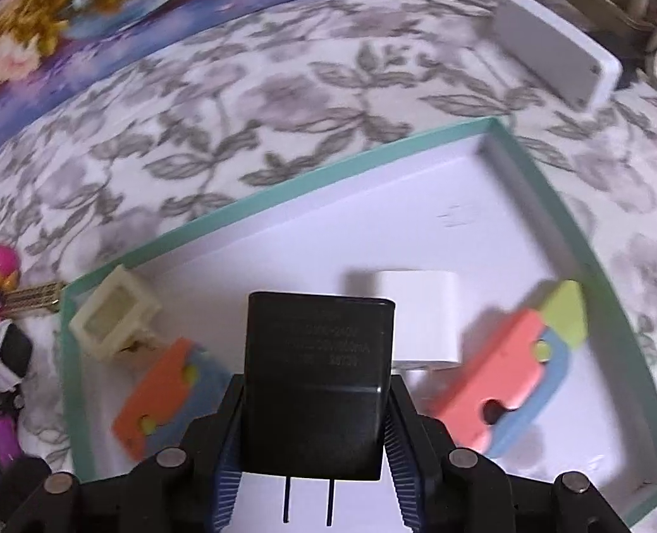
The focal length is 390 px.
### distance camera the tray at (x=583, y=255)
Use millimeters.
167 mm.

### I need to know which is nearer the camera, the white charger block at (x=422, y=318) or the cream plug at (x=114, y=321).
The white charger block.

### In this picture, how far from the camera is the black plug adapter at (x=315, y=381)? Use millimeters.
97 mm.

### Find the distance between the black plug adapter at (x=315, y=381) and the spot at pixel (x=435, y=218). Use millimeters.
144 mm.

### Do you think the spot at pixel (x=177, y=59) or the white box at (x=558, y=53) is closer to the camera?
The white box at (x=558, y=53).

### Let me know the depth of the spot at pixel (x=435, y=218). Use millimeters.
213 mm.

